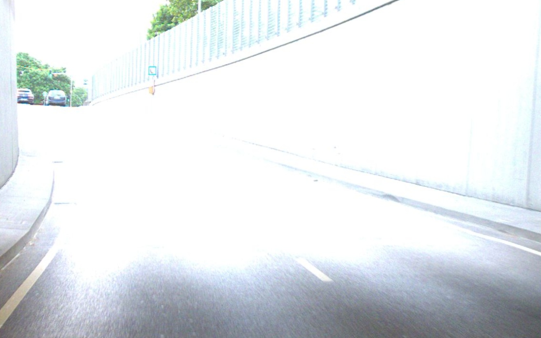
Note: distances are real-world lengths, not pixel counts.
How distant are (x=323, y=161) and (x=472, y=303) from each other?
1454 inches

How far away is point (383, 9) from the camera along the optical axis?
151 feet

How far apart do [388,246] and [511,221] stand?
11.9 feet

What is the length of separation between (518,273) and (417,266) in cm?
133

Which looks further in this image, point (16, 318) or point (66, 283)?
point (66, 283)

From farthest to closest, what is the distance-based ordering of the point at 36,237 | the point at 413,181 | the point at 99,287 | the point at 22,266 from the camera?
the point at 413,181 → the point at 36,237 → the point at 22,266 → the point at 99,287

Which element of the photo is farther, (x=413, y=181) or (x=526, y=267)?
(x=413, y=181)

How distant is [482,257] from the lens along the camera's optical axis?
822 inches

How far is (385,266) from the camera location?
19.4 meters

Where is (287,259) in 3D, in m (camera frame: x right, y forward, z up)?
(0.21, 20.16, -1.10)

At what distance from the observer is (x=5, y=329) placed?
1314 centimetres

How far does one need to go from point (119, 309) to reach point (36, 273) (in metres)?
3.82

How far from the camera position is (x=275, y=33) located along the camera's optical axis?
2677 inches

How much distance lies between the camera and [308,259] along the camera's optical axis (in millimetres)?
20147

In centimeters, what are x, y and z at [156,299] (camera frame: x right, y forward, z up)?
(-107, 1544, -120)

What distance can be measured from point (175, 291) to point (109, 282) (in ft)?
4.14

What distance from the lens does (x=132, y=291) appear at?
1624cm

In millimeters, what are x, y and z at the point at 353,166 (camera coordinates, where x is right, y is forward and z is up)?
(2440, 48602, 69)

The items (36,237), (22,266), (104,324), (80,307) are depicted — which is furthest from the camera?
(36,237)

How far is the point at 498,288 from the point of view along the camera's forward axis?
16949 mm

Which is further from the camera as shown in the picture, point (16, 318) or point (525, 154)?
point (525, 154)

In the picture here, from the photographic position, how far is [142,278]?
17875 mm

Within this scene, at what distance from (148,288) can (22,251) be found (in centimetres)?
337
